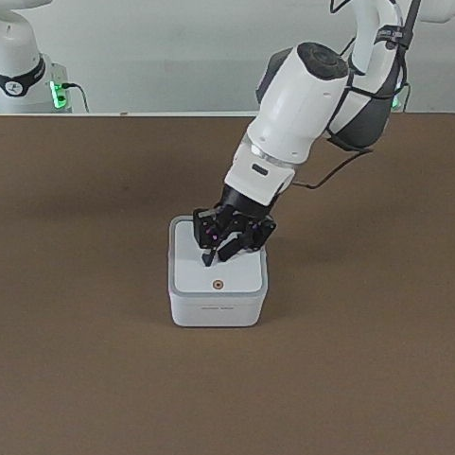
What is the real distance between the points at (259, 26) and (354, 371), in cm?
125.6
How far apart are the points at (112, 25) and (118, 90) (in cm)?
26.4
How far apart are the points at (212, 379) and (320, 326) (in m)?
0.202
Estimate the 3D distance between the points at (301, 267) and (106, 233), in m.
0.355
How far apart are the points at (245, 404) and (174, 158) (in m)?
0.515
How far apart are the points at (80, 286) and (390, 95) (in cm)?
57.8
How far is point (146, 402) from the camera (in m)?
0.878
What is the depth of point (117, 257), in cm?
102.7
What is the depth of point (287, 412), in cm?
87.5
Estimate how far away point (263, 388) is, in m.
0.895
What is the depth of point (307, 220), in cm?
108.5
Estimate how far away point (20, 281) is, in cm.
99.5
